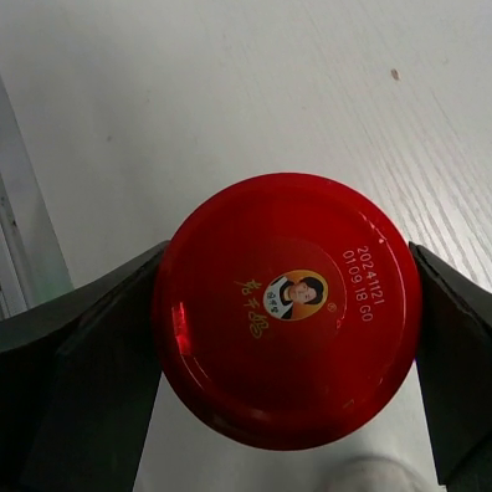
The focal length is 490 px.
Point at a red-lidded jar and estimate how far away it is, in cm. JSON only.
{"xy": [286, 298], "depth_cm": 11.3}
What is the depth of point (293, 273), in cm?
11.5
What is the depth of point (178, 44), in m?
0.283
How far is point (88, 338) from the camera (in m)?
0.090
